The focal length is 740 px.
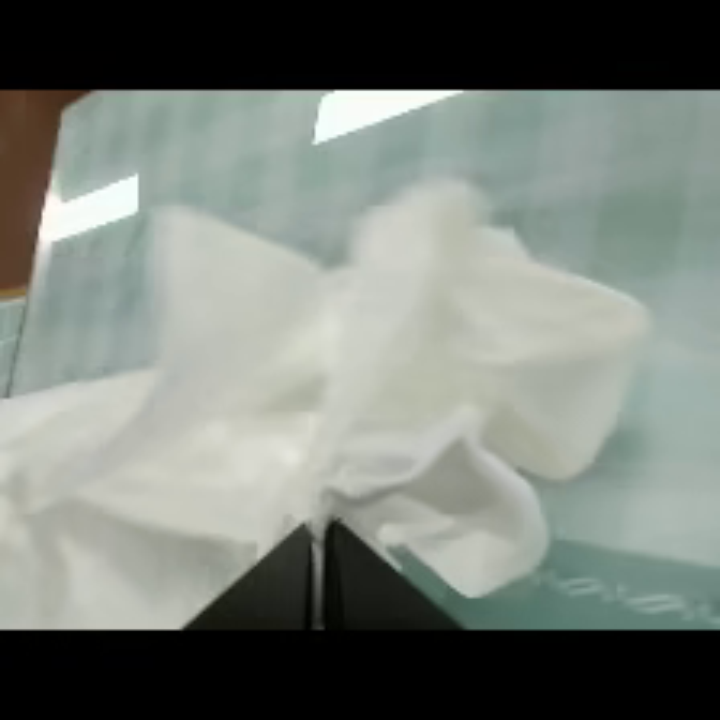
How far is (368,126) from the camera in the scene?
1.568 ft

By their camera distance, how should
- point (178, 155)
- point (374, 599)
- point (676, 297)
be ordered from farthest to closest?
point (178, 155) → point (676, 297) → point (374, 599)

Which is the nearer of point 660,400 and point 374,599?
point 374,599

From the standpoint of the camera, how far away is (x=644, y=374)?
32.6 centimetres

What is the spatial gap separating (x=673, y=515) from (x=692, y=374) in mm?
60

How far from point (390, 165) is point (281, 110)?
0.472 ft

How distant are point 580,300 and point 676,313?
42 mm

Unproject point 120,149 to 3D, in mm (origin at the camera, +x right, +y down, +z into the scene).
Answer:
(-194, -254, 745)

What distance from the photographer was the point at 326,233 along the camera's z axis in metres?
0.496

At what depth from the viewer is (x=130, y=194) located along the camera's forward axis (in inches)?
28.08

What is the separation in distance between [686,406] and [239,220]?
365 mm

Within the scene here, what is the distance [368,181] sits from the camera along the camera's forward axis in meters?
0.469

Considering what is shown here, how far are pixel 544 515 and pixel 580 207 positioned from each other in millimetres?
149

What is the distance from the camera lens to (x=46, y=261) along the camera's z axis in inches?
32.62

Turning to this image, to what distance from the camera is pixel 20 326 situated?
2.773 feet

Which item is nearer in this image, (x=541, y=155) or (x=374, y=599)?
(x=374, y=599)

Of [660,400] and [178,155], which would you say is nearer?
[660,400]

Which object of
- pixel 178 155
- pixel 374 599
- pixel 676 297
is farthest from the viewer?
pixel 178 155

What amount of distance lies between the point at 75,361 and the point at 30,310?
146mm

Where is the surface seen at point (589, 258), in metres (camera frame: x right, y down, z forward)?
(0.131, -0.067, 0.348)

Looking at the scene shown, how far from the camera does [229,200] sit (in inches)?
23.13

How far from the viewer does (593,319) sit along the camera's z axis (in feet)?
1.113

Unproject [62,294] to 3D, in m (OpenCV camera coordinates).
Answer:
(-0.266, -0.113, 0.784)
